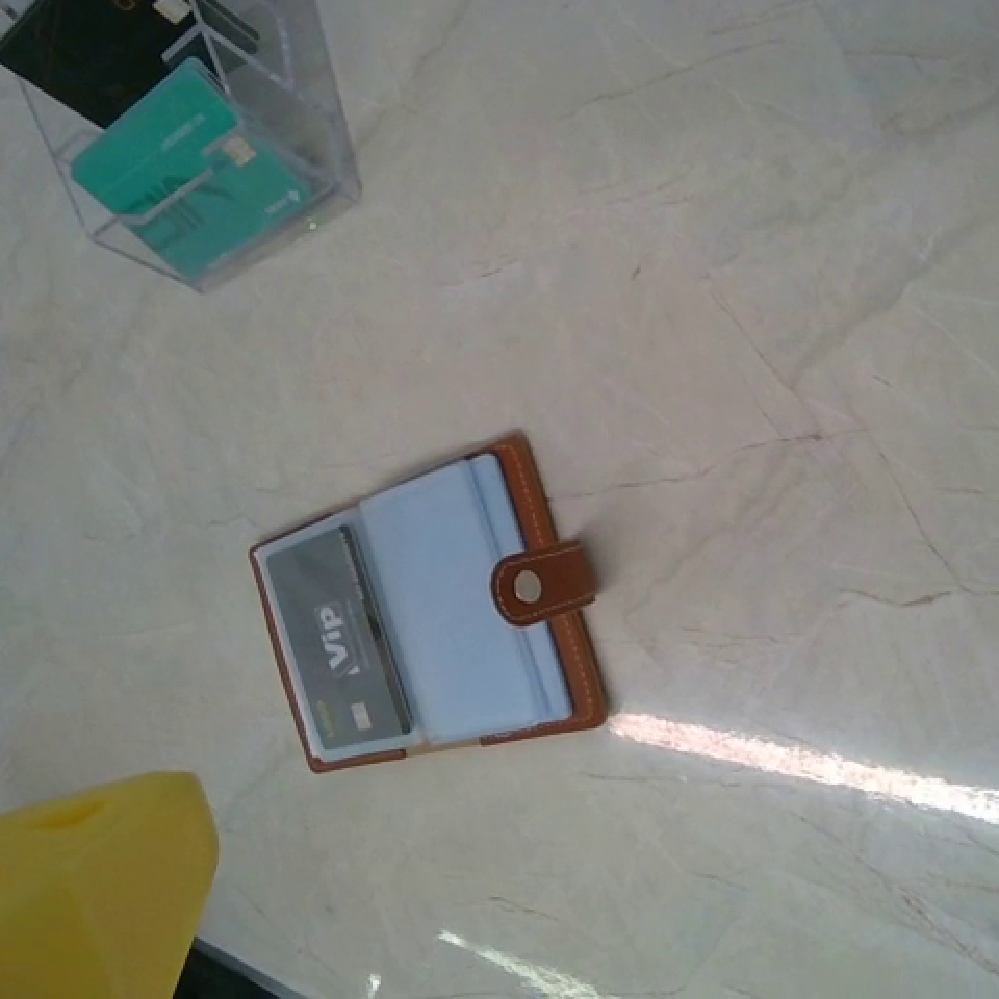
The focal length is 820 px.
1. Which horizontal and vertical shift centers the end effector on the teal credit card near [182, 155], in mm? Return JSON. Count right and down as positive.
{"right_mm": -157, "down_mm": -56}
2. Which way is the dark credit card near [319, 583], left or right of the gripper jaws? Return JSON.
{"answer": "left"}
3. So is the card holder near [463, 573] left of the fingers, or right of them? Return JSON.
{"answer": "left"}
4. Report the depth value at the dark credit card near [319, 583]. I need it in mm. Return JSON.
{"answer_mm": 332}
